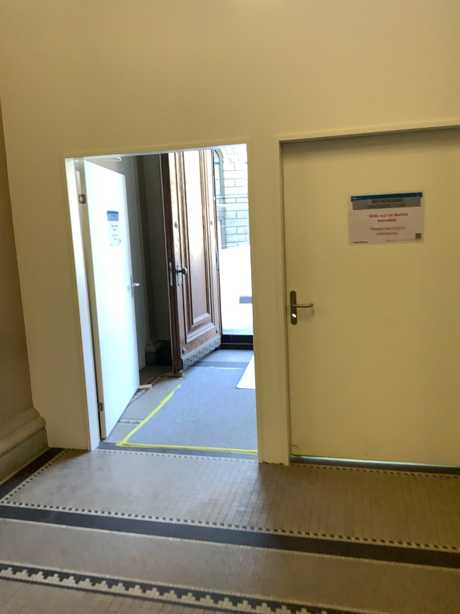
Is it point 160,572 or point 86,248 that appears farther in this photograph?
point 86,248

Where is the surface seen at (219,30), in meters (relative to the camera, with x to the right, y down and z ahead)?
(-0.06, -1.61, 3.01)

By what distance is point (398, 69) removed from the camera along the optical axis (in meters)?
2.81

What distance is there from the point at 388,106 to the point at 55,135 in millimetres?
2077

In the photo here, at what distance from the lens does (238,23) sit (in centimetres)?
298

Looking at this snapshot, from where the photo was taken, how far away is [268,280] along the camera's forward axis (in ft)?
10.4

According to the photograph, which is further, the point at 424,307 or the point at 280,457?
the point at 280,457

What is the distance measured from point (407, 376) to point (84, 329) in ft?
7.10

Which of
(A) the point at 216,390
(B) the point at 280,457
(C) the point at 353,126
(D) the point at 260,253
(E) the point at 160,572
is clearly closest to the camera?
(E) the point at 160,572

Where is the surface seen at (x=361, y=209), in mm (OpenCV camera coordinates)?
(776, -576, 3076)

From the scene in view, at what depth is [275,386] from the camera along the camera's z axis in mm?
3274

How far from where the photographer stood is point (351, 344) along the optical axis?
10.6 ft

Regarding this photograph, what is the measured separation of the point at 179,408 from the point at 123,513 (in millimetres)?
1581

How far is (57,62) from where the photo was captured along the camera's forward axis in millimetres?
3281

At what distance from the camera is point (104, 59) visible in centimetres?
320

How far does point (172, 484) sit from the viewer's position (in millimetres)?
3148

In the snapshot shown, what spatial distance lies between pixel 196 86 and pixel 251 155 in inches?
20.7

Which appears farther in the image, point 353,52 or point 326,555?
point 353,52

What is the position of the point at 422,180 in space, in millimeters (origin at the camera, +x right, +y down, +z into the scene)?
(1099, -723, 2968)

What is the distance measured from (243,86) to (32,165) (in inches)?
58.7

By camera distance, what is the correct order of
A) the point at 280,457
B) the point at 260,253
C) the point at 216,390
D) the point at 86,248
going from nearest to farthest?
the point at 260,253
the point at 280,457
the point at 86,248
the point at 216,390

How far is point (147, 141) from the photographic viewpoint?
3.23m

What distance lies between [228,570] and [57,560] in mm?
817
